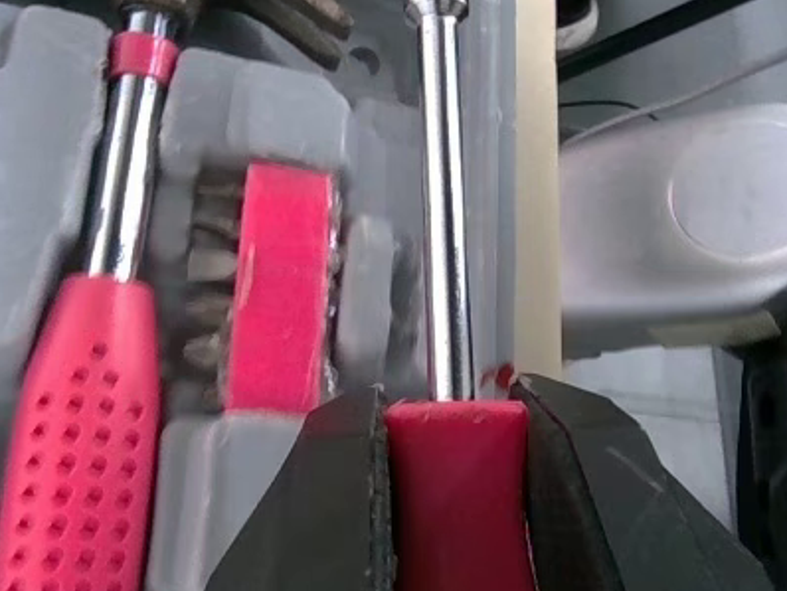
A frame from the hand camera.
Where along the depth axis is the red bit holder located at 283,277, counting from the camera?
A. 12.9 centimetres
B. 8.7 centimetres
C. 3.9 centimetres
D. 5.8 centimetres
A
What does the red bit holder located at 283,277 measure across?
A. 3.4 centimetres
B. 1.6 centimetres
B
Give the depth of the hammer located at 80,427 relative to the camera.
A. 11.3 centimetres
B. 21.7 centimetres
A
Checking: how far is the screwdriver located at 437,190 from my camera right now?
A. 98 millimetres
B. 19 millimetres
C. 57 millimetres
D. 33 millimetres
A
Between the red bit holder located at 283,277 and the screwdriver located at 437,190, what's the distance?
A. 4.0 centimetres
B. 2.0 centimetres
A
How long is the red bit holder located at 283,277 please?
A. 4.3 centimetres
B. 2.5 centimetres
A
